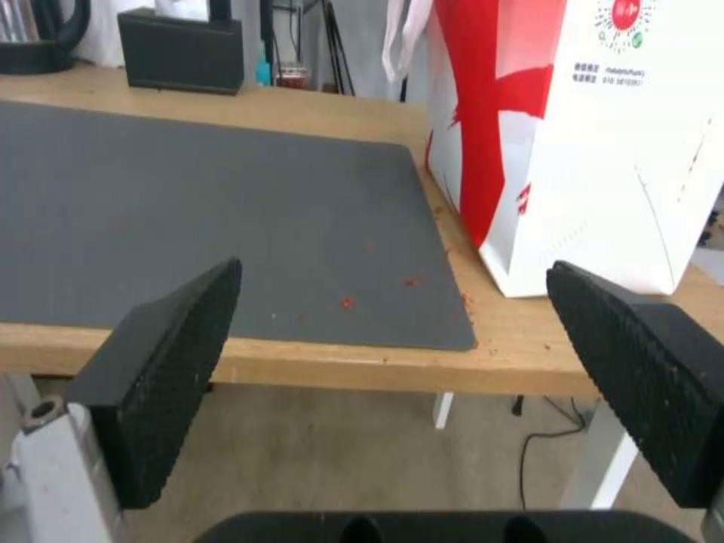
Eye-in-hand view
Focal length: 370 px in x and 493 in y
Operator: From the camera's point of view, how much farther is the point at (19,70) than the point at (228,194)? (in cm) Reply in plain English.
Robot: Around 22.8 cm deeper.
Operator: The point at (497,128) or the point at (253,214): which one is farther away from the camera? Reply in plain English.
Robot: the point at (253,214)
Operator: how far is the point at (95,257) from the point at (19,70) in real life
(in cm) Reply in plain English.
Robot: Somewhere around 58.0 cm.
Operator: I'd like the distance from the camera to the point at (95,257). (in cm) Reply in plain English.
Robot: Its depth is about 32.2 cm.
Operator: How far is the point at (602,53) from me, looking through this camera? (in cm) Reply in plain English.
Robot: Estimated at 27.3 cm.
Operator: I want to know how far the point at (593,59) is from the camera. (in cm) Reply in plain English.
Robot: 27.4 cm from the camera.
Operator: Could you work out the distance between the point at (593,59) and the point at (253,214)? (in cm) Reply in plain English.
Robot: Close to 33.2 cm.
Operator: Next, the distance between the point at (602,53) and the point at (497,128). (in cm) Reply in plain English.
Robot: I'd say 8.4 cm.
